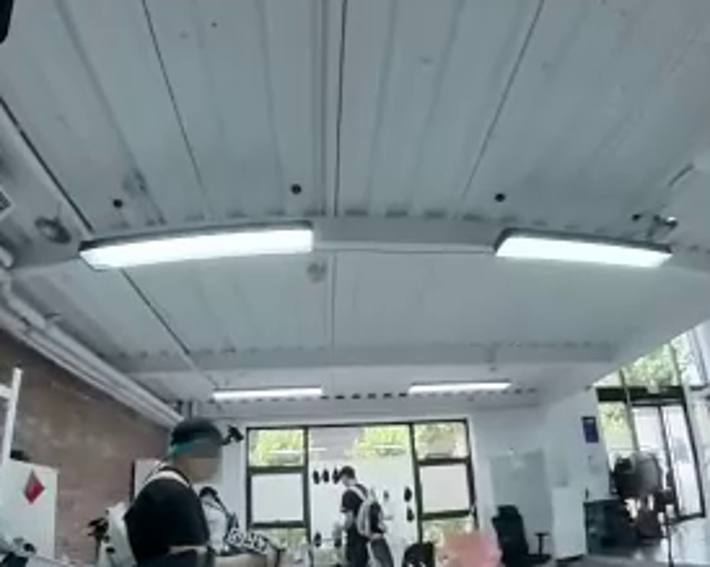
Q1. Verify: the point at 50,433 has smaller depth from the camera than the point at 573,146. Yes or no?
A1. no

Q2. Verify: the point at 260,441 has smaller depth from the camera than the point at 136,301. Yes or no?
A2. no

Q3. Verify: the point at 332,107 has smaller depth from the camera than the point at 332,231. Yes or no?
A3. yes

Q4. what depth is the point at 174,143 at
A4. 1.90 metres

